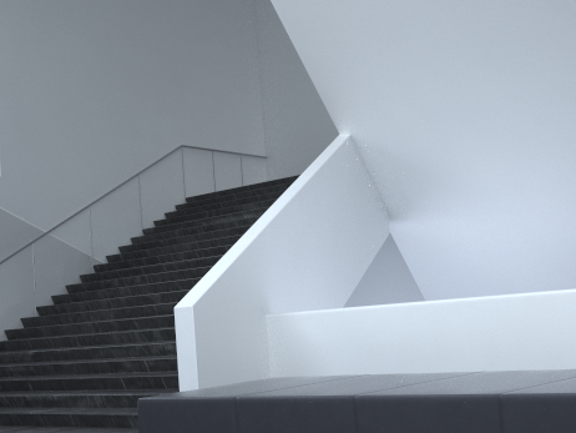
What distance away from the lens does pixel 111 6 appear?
21786 millimetres

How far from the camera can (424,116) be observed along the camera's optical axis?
15.4 m

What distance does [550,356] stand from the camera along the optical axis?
1046 centimetres

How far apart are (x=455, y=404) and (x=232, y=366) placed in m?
6.08

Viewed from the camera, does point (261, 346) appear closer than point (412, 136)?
Yes

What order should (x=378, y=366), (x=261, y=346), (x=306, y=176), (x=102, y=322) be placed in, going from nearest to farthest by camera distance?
(x=378, y=366), (x=261, y=346), (x=306, y=176), (x=102, y=322)

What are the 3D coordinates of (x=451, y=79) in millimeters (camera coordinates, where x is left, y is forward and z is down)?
(-2139, 14253, -1789)

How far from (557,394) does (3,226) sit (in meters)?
14.1

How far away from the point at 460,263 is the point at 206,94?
320 inches

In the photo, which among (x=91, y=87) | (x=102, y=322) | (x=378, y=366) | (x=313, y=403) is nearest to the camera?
(x=313, y=403)

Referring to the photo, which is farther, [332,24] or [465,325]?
[332,24]

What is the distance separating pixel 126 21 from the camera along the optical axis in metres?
22.1

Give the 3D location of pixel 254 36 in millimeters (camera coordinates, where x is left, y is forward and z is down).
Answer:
(786, 26375, -4296)

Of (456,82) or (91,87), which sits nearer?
(456,82)

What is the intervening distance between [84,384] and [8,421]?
101 centimetres

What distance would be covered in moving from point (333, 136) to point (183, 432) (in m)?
16.7

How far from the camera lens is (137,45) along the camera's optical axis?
2238cm

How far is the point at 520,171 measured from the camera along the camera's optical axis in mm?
15186

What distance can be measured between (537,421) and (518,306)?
4.68m

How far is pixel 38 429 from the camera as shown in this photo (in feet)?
43.5

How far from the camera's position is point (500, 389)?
259 inches

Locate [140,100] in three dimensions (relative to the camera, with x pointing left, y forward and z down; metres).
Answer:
(2.94, 22.26, -2.32)

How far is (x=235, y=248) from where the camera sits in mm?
13089
